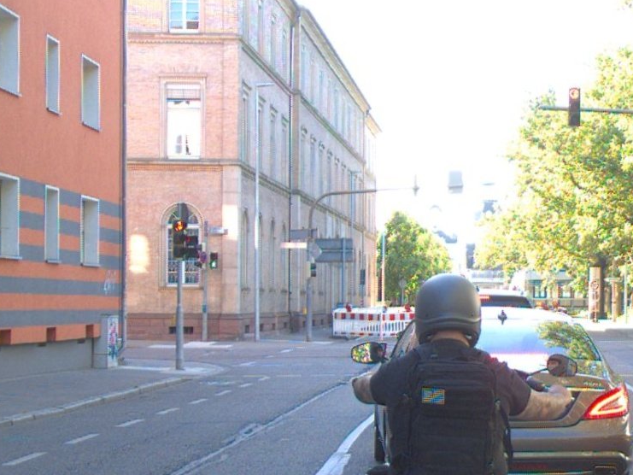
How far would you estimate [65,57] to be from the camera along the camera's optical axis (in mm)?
28170

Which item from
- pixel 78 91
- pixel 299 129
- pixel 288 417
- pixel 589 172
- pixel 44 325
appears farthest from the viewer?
pixel 589 172

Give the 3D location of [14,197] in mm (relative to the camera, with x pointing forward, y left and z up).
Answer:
(25593, 5295, 657)

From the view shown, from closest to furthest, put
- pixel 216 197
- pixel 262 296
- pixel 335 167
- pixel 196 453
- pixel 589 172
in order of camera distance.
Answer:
pixel 196 453, pixel 216 197, pixel 262 296, pixel 589 172, pixel 335 167

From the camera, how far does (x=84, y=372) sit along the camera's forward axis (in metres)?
28.6

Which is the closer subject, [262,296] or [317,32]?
[262,296]

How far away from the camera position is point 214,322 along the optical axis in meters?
49.0

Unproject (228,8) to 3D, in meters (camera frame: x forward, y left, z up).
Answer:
(49.44, 3.00, 7.59)

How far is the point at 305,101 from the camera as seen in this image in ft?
208

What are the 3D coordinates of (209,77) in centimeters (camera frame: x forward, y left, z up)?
(4949, 366, 531)

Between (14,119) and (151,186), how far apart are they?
2426cm

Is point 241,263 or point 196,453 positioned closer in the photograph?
point 196,453

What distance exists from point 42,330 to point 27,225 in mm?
1975

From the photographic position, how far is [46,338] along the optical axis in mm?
26849

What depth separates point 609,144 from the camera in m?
69.0

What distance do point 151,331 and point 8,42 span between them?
80.4 ft

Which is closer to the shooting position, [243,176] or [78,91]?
[78,91]

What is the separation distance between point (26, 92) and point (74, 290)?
173 inches

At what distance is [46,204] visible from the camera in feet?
88.3

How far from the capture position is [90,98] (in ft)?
100

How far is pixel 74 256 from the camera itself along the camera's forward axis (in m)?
28.6

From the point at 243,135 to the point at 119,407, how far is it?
30934mm

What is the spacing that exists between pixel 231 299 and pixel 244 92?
23.7 feet
